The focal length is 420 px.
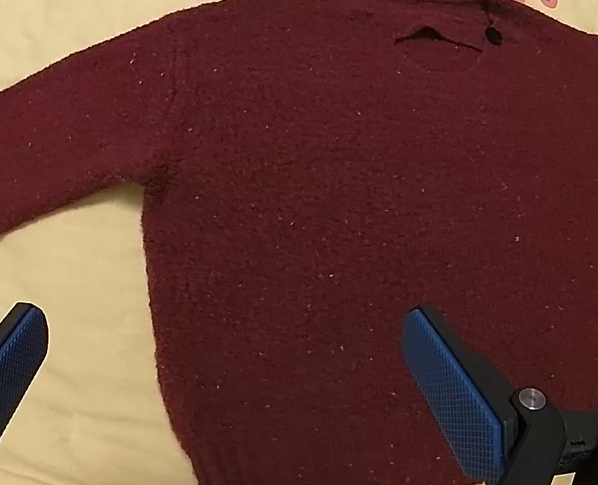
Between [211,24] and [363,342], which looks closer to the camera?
[363,342]

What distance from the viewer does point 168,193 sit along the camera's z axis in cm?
27.7

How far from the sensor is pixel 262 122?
297mm

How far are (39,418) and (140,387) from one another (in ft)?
0.259

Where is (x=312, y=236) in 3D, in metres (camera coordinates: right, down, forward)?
(0.009, -0.004, 0.275)

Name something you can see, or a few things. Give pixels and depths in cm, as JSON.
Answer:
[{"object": "yellow bed cover", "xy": [15, 52], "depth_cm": 32.4}, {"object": "small dark red knit sweater", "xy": [356, 188], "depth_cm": 28.6}]

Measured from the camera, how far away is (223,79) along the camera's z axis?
11.98 inches

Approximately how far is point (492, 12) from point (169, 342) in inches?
15.97

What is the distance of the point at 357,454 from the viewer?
0.763ft

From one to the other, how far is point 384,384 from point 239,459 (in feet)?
0.315

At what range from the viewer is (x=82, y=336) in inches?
9.83

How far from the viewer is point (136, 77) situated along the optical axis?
30.2 centimetres

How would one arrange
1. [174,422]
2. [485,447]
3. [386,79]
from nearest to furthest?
1. [485,447]
2. [174,422]
3. [386,79]

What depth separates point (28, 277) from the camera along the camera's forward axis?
260 millimetres

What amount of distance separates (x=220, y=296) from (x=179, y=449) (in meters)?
0.101

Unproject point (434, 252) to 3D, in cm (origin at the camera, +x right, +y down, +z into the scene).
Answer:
(9.1, 0.8, 27.4)

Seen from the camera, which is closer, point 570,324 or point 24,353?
point 24,353

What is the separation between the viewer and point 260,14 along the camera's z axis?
320 mm
